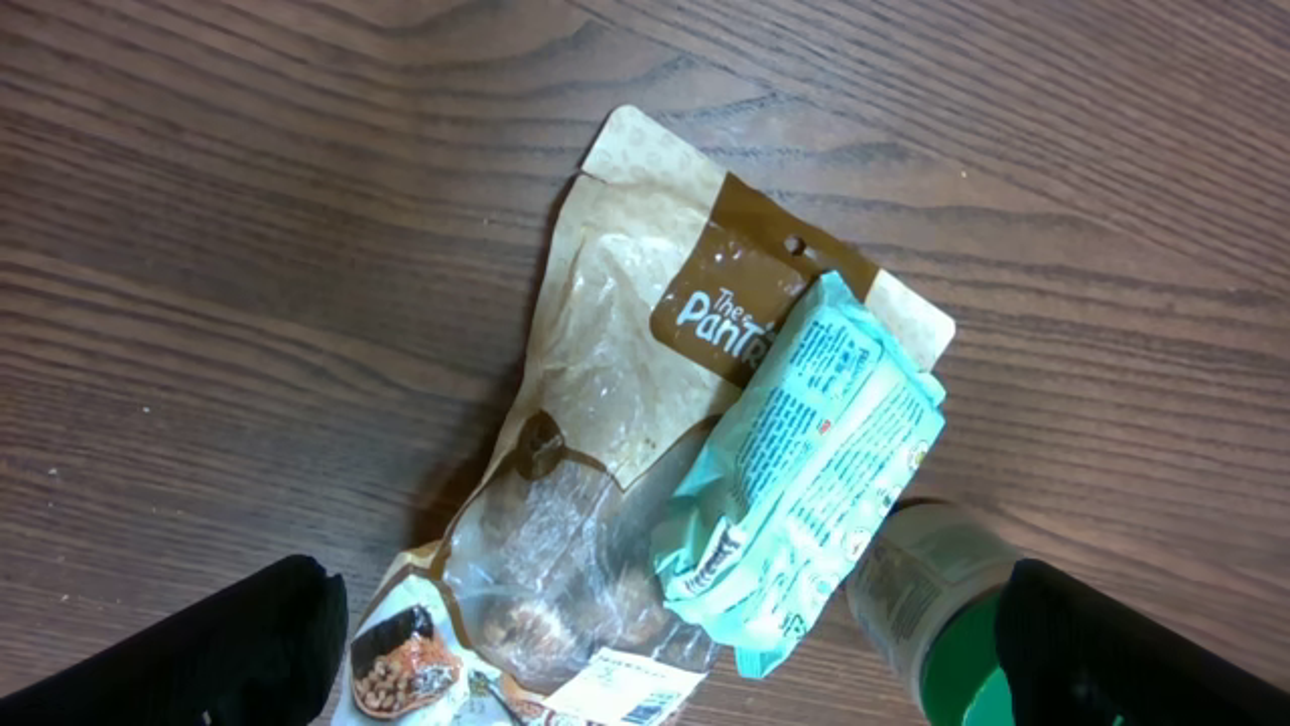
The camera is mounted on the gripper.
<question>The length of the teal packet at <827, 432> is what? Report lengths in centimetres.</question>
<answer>~11.5 centimetres</answer>
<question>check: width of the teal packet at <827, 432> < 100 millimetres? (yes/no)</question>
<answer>yes</answer>
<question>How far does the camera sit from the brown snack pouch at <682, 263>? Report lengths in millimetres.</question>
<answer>~213 millimetres</answer>
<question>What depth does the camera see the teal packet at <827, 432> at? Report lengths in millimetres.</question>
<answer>~215 millimetres</answer>
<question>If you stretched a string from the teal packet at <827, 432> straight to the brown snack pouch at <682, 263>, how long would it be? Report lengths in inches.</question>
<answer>~2.9 inches</answer>
